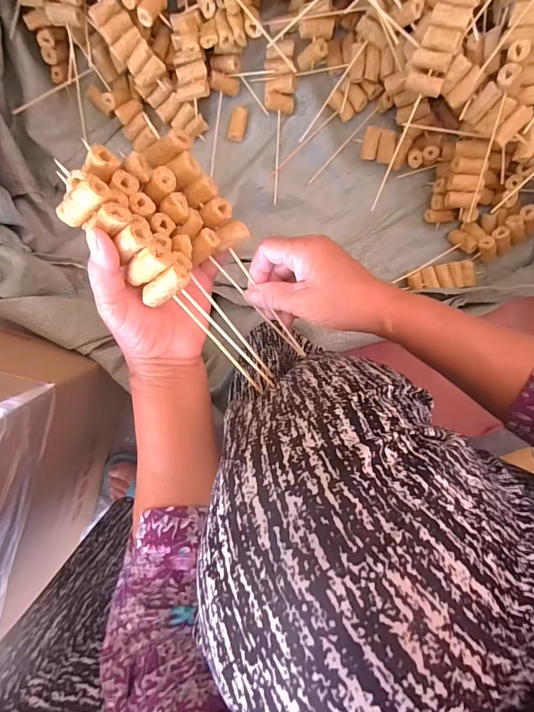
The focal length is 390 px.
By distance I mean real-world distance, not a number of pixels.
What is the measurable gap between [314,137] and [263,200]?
10.6 centimetres

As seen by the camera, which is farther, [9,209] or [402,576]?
[9,209]

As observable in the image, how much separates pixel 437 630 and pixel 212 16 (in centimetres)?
60.9

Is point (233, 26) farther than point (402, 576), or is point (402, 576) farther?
point (233, 26)

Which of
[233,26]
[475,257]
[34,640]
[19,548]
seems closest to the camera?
[34,640]

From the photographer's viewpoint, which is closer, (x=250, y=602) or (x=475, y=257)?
(x=250, y=602)

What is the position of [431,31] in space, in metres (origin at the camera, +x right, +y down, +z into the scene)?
(0.173, -0.339, 0.408)

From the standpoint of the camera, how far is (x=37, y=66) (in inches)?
19.56

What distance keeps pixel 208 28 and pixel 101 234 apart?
377 millimetres

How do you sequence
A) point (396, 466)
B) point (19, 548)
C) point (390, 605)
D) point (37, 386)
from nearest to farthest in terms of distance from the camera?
point (390, 605), point (396, 466), point (37, 386), point (19, 548)

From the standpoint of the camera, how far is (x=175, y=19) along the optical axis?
47.2 cm

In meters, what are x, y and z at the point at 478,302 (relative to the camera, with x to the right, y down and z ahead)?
(0.285, -0.072, 0.524)

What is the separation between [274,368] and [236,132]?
0.358m

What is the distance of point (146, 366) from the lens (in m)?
0.311

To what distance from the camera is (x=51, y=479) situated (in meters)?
0.428

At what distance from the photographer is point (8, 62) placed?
493 millimetres

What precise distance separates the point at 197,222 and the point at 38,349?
259 millimetres

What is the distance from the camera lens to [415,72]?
0.420m

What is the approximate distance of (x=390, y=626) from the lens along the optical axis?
121 mm

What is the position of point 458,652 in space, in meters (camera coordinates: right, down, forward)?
(0.060, 0.093, 0.122)

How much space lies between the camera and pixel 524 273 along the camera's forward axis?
21.12 inches

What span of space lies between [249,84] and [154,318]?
40.6 cm

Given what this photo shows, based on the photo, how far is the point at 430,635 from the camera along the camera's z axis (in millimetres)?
122
